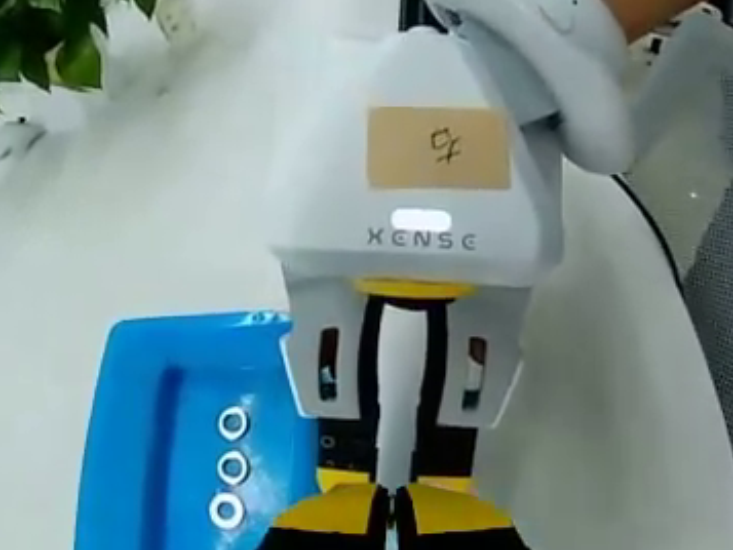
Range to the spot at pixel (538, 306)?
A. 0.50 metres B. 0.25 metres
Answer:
B. 0.25 metres
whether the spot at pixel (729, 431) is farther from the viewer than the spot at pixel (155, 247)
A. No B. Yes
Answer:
A. No
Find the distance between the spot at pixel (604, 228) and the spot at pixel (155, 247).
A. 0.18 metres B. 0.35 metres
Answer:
B. 0.35 metres
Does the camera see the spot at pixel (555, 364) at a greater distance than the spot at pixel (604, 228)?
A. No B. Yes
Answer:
A. No
